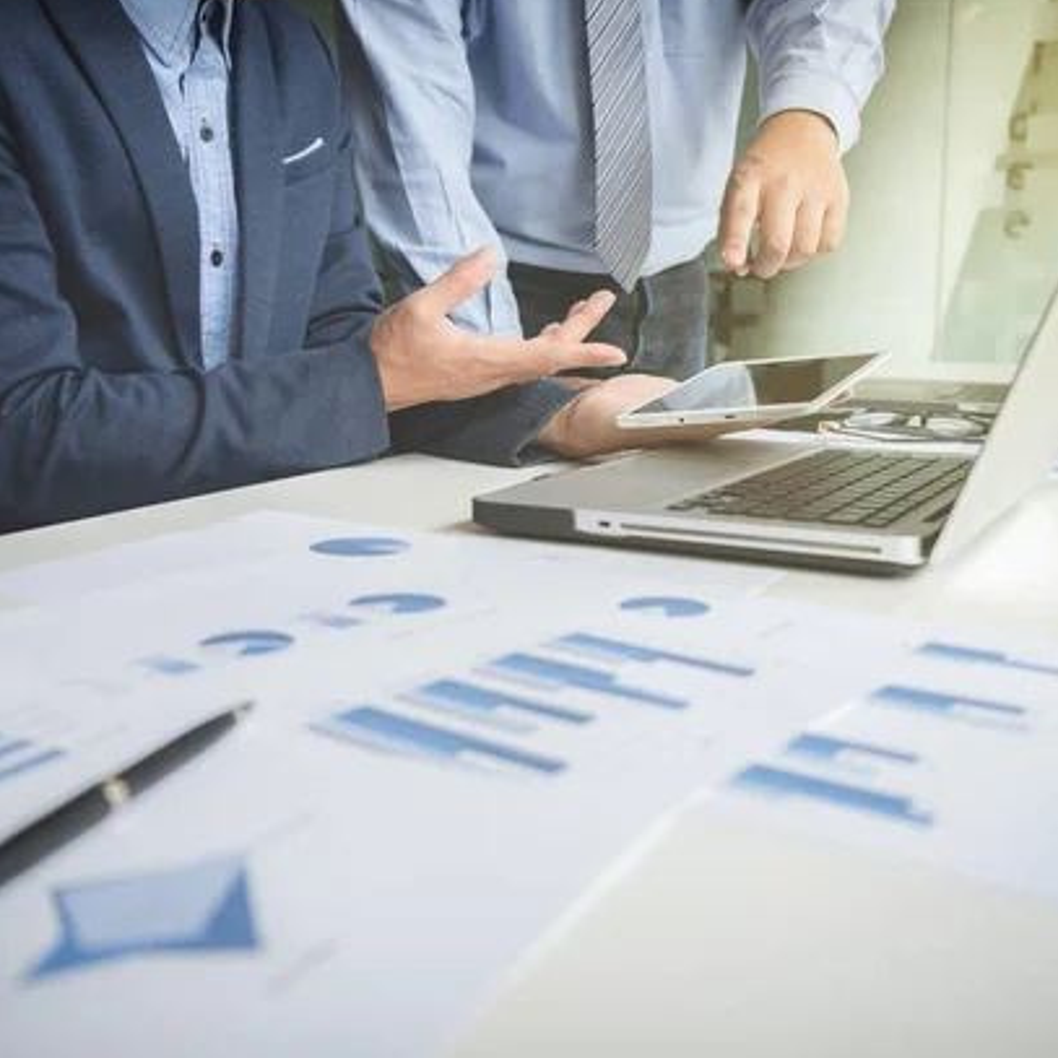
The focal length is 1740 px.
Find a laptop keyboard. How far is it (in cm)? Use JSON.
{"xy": [835, 490], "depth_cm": 97.5}
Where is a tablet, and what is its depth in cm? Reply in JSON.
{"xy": [755, 391], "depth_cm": 118.4}
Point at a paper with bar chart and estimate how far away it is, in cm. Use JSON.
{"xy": [1007, 765], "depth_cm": 61.1}
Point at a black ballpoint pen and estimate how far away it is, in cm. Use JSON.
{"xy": [74, 817], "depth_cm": 56.7}
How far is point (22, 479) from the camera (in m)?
1.236
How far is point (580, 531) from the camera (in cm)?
93.6
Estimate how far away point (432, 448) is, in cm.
130.5
